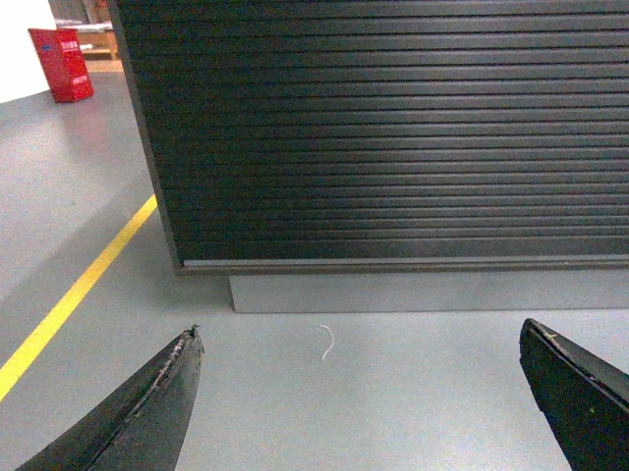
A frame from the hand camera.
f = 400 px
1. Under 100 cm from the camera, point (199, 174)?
Yep.
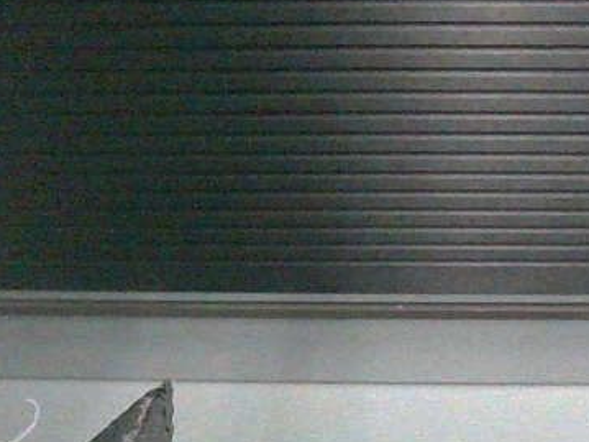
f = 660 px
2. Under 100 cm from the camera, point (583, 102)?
Yep.
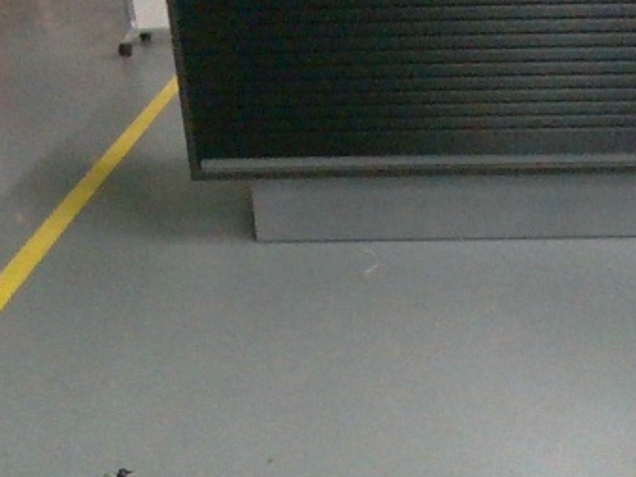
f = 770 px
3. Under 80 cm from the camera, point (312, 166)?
Nope.
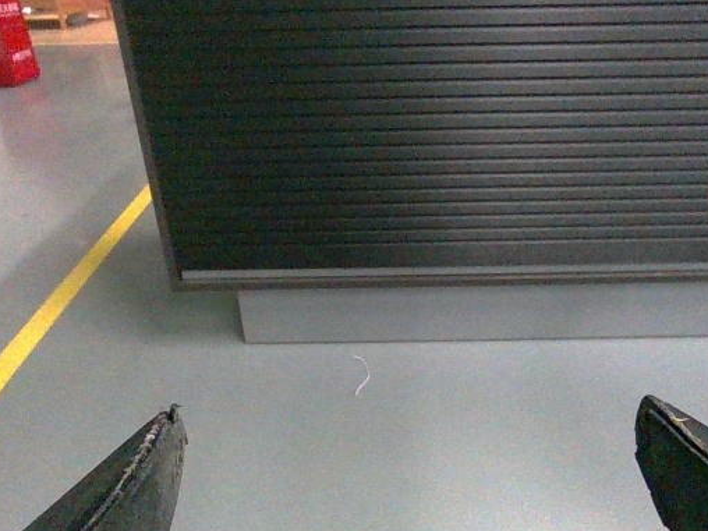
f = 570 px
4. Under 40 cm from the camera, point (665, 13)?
Nope.
